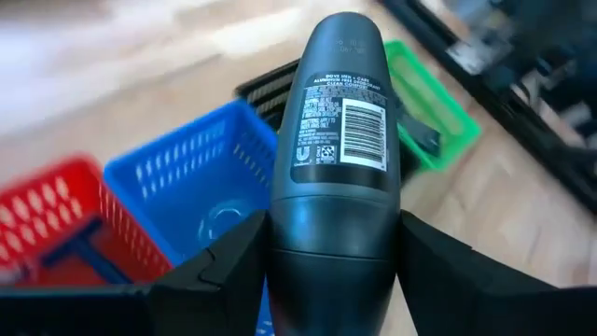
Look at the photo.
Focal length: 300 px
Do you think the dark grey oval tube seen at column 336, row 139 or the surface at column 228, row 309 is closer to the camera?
the surface at column 228, row 309
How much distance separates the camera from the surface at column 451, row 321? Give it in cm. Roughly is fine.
7 centimeters
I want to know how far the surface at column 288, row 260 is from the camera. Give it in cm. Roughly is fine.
9 centimeters
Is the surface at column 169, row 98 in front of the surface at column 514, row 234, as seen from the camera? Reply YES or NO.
YES
